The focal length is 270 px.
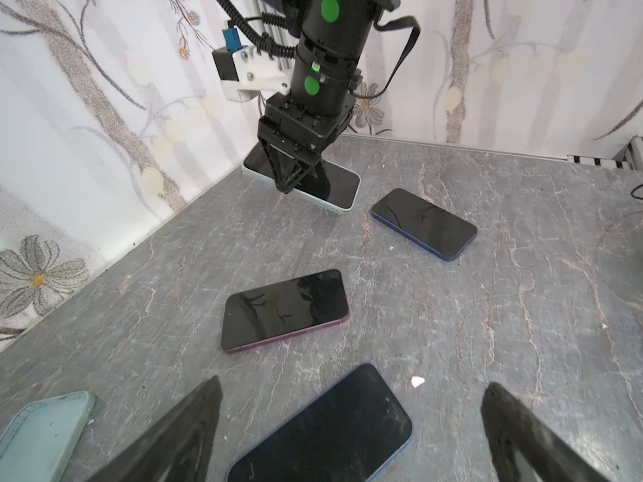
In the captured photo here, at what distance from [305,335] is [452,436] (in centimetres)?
16.4

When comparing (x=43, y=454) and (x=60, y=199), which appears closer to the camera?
(x=43, y=454)

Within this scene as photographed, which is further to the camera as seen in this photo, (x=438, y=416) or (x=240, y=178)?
(x=240, y=178)

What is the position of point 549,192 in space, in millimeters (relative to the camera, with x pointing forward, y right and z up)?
(371, 346, 69)

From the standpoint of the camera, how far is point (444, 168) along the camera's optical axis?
463mm

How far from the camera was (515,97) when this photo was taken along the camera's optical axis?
1.547 feet

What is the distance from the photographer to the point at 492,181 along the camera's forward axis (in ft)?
1.355

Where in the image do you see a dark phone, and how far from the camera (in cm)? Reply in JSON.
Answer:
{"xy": [323, 429], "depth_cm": 23.6}

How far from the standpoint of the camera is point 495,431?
0.259ft

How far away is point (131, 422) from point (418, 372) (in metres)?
0.283

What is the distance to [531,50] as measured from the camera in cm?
42.2

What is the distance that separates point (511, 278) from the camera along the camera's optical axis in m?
0.294

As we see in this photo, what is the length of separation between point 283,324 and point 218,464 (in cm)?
12.2

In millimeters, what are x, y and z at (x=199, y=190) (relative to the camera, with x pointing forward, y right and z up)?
(608, -255, 101)

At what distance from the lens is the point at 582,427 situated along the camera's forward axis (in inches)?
7.70

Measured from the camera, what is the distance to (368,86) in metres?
0.617

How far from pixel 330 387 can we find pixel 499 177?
1.305ft

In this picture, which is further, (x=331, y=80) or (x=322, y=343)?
(x=322, y=343)
